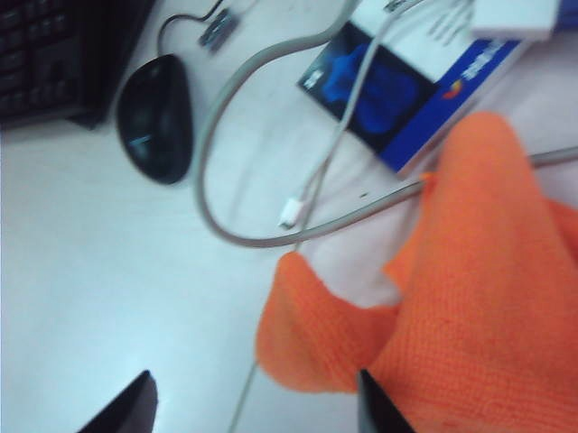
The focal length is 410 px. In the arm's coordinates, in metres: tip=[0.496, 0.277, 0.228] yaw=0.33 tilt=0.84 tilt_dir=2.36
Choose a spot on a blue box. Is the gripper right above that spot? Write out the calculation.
Blue box: pixel (397, 90)
Spot straight below the gripper: (330, 351)
Gap right in the image: about 0.001 m
Gap up in the image: about 0.140 m
Image right, in the arm's axes = (cos(yaw), sin(yaw)) = (cos(0.33), sin(0.33)) = (0.946, 0.324)
Image up, in the arm's axes = (-sin(yaw), cos(yaw)) = (-0.324, 0.946)
Move = gap right * image right + gap up * image up = 0.001 * (0.946, 0.324) + 0.140 * (-0.324, 0.946) = (-0.044, 0.133) m
New position = tip + move = (0.496, 0.277) + (-0.044, 0.133) = (0.452, 0.410) m
Length of the move = sqrt((-0.044)^2 + 0.133^2) = 0.140 m
Lined up (within 0.02 m)? 0.140 >= 0.02, so no
